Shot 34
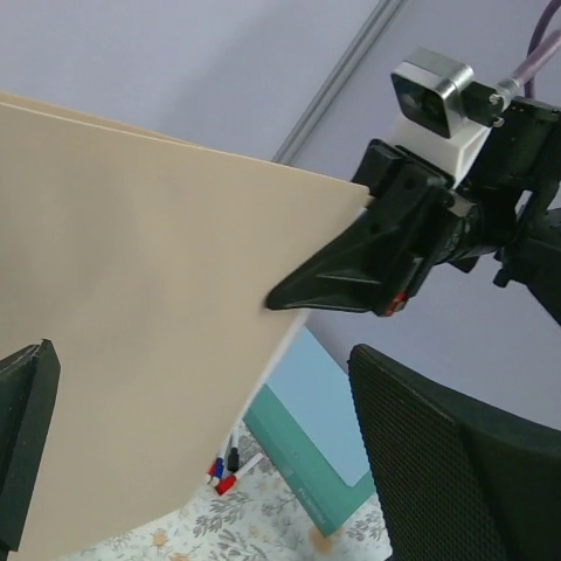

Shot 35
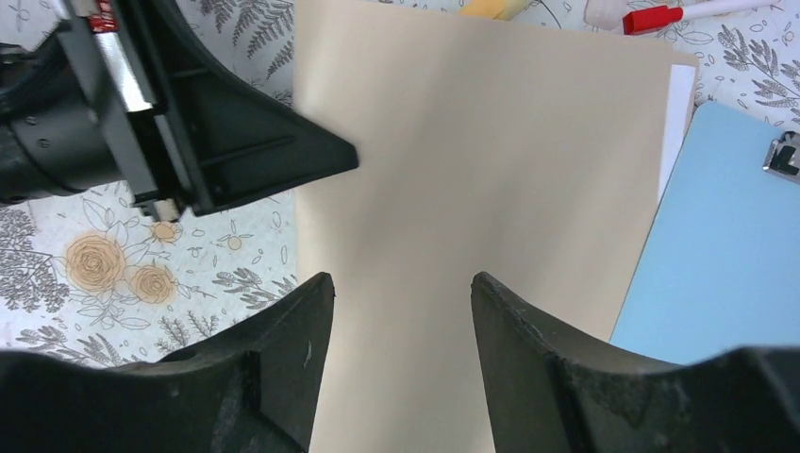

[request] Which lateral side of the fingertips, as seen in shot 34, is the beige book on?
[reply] left
